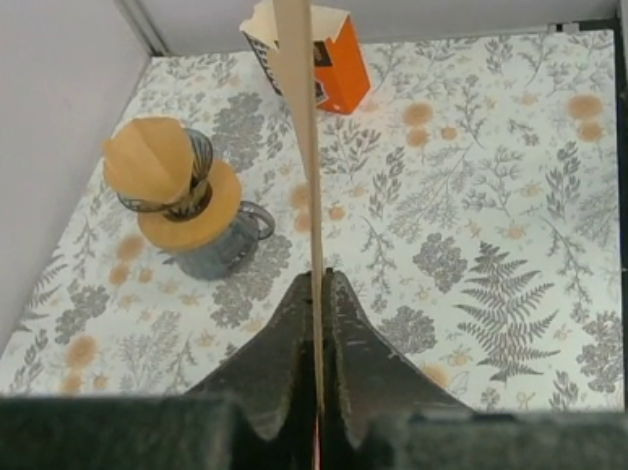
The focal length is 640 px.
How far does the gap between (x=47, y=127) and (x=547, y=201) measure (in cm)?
65.7

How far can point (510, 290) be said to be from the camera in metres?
0.653

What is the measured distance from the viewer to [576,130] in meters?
0.734

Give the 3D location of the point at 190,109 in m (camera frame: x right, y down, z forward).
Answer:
(-0.185, -0.189, 0.952)

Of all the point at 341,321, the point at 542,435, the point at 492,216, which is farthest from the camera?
the point at 492,216

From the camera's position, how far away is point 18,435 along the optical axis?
0.033 meters

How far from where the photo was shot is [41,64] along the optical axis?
858mm

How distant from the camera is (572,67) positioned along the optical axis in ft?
2.577

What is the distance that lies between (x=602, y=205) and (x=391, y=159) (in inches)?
9.88

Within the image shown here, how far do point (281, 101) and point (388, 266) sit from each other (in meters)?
0.325

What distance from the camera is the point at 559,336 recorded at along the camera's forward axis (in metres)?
0.614

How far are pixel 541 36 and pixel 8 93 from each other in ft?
2.289

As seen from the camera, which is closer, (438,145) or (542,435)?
(542,435)

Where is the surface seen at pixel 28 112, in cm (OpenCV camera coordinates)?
(-37.8, -16.2, 84.0)

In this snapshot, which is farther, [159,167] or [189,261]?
[189,261]

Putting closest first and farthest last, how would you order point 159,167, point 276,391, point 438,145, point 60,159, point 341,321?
point 276,391 < point 341,321 < point 159,167 < point 438,145 < point 60,159

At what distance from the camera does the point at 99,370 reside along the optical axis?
748 millimetres

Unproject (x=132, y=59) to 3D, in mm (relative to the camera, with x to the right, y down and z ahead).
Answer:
(-299, -290, 1040)

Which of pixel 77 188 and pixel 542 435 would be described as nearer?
pixel 542 435

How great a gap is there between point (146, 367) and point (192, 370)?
0.193ft

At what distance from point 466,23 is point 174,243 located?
1.808 ft

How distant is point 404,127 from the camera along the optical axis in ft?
2.667

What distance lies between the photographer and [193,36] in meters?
1.063
